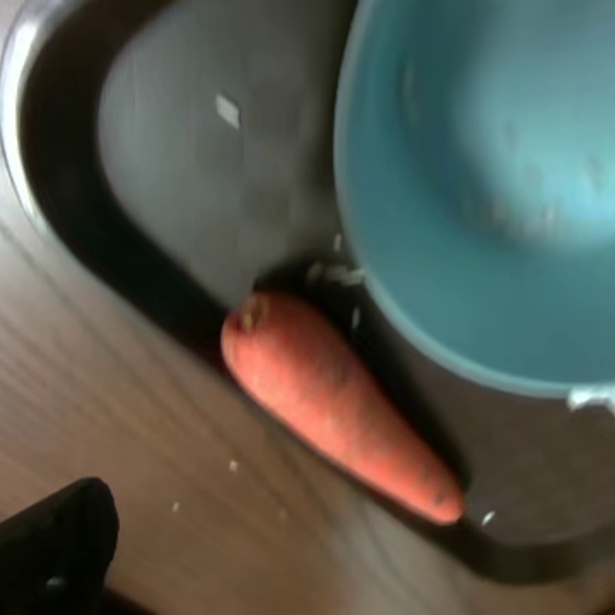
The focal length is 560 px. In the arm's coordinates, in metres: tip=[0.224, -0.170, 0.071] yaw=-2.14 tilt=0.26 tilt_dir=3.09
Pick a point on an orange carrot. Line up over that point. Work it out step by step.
Orange carrot: at (292, 361)
Spot straight below the gripper: (339, 252)
Offset right in the picture ≈ -0.014 m
Offset up in the picture ≈ -0.016 m
Picture right, in the arm's axes = (cos(yaw), sin(yaw)) = (cos(-2.14), sin(-2.14)) = (-0.539, -0.842)
Picture up, in the arm's axes = (-sin(yaw), cos(yaw)) = (0.842, -0.539)
Move = offset right × picture right + offset up × picture up = -0.014 × (-0.539, -0.842) + (-0.016) × (0.842, -0.539) = (-0.006, 0.020) m
Goal = tip + move = (0.224, -0.170) + (-0.006, 0.020) = (0.218, -0.150) m
Distance to move = √((-0.006)² + 0.020²) = 0.021 m
Already lined up (within 0.02 m)? 0.021 ≥ 0.02, so no
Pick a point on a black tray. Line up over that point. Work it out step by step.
Black tray: at (221, 224)
Spot straight below the gripper: (339, 252)
Offset right in the picture ≈ -0.031 m
Offset up in the picture ≈ 0.010 m
Picture right, in the arm's axes = (cos(yaw), sin(yaw)) = (cos(-2.14), sin(-2.14)) = (-0.539, -0.842)
Picture up, in the arm's axes = (-sin(yaw), cos(yaw)) = (0.842, -0.539)
Move = offset right × picture right + offset up × picture up = -0.031 × (-0.539, -0.842) + 0.010 × (0.842, -0.539) = (0.025, 0.021) m
Goal = tip + move = (0.224, -0.170) + (0.025, 0.021) = (0.249, -0.149) m
Distance to move = √(0.025² + 0.021²) = 0.033 m
Already lined up (within 0.02 m)? 0.033 ≥ 0.02, so no
